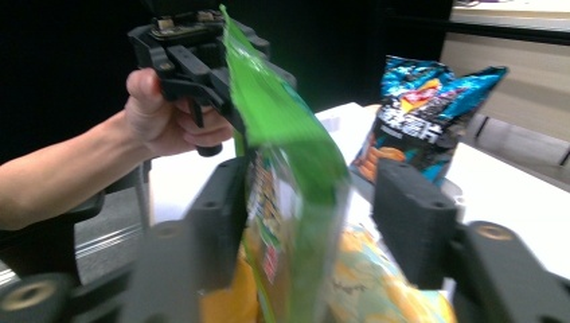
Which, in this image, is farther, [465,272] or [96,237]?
[96,237]

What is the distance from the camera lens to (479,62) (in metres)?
1.455

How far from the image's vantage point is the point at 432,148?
35.3cm

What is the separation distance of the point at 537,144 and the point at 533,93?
555mm

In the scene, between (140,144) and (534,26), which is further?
(534,26)

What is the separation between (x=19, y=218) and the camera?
1.175 ft

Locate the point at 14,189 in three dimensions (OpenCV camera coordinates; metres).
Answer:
(-0.314, 0.032, 0.337)

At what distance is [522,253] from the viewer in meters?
0.057

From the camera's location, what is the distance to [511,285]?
0.048 m

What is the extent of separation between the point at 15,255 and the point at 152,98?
0.416 m

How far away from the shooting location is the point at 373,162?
405 millimetres

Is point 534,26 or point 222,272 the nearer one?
point 222,272

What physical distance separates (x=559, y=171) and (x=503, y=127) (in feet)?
1.590

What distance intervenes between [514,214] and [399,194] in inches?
16.42

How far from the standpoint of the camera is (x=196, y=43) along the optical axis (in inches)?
7.76

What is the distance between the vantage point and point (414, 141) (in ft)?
1.175

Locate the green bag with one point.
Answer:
(282, 135)

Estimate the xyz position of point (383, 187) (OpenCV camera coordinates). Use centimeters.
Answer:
(3.1, 0.8, 9.0)
